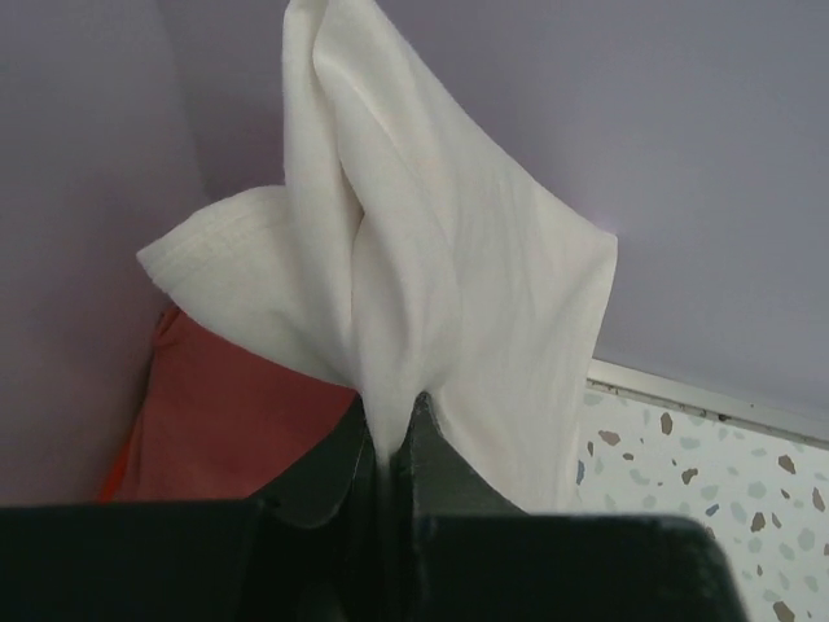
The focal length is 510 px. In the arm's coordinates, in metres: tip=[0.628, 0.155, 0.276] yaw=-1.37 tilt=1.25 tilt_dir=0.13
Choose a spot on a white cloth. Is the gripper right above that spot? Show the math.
White cloth: pixel (409, 266)
Where the gripper would land: (394, 398)
Error right in the image ≈ -0.004 m
Error up in the image ≈ 0.022 m
Image right, in the arm's axes = (cos(yaw), sin(yaw)) = (cos(-1.37), sin(-1.37)) = (0.199, -0.980)
Image up, in the arm's axes = (-sin(yaw), cos(yaw)) = (0.980, 0.199)
Move = error right × image right + error up × image up = -0.004 × (0.199, -0.980) + 0.022 × (0.980, 0.199) = (0.021, 0.008) m
Goal = tip + move = (0.628, 0.155) + (0.021, 0.008) = (0.649, 0.163) m
Length of the move = √(0.021² + 0.008²) = 0.022 m
Lined up (within 0.02 m)? 0.022 ≥ 0.02, so no
